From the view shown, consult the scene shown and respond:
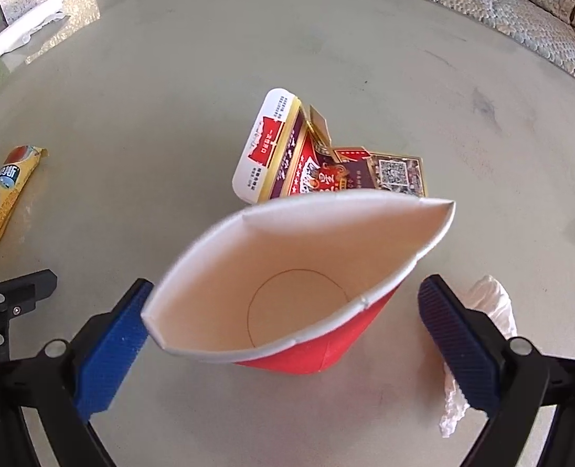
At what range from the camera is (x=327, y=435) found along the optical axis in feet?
0.437

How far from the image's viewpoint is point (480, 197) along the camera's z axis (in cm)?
19.6

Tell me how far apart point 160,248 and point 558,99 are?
17.52 inches

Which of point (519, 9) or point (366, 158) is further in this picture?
point (519, 9)

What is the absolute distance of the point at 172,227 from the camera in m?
0.178

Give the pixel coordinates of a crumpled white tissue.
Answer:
(490, 310)

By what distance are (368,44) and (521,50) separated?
260 mm

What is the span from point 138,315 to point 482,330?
10.4 centimetres

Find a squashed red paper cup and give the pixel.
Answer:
(291,279)

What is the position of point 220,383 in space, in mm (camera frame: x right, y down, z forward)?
(-32, 74, 143)

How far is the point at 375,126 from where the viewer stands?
220mm

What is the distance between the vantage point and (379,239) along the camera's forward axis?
3.88 inches

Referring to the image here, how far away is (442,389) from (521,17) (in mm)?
901

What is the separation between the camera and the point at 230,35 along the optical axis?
0.270 m

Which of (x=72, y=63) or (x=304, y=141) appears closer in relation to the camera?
(x=304, y=141)

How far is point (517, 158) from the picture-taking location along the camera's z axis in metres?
0.214

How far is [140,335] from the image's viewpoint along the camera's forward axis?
0.316 ft

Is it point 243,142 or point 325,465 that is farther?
point 243,142

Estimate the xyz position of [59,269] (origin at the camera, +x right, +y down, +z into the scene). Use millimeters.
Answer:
(-139, 27, 162)
